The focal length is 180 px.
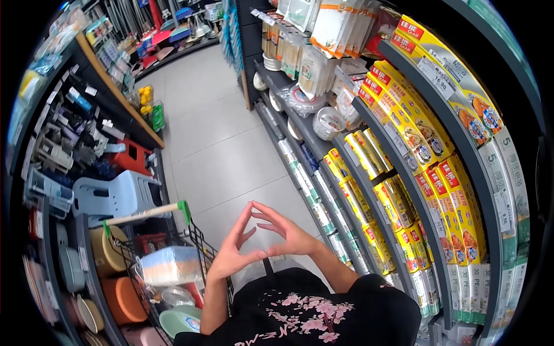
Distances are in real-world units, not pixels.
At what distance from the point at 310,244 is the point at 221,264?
18.5 cm

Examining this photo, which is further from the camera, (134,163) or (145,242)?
(134,163)

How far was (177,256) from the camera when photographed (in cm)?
52.9

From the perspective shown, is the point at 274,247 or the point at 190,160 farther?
the point at 190,160

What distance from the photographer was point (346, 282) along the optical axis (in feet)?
1.194

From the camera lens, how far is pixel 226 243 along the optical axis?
12.69 inches

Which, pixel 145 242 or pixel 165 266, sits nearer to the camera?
pixel 165 266

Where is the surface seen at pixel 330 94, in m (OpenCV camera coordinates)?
(0.322, -0.528, 1.041)

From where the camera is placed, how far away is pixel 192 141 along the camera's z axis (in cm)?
175.9

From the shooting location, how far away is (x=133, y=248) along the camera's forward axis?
72.6cm

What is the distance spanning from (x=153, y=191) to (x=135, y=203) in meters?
0.358

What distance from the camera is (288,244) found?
0.326 m

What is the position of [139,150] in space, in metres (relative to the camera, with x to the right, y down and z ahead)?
(-1.266, -0.229, 1.216)

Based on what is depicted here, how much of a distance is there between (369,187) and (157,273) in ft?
3.068

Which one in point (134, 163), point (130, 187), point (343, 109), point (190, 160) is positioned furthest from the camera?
point (190, 160)

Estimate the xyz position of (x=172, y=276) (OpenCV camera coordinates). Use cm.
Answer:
(-39.6, 36.7, 48.5)

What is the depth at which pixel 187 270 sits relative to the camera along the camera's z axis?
53.9 centimetres

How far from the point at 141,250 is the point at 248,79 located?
158.9 cm

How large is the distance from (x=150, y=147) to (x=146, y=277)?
1347 millimetres

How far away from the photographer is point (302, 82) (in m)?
0.863

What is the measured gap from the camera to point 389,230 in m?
0.592

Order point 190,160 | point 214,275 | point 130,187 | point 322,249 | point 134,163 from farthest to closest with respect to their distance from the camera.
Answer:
point 190,160, point 134,163, point 130,187, point 322,249, point 214,275

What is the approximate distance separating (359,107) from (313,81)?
1.385 feet
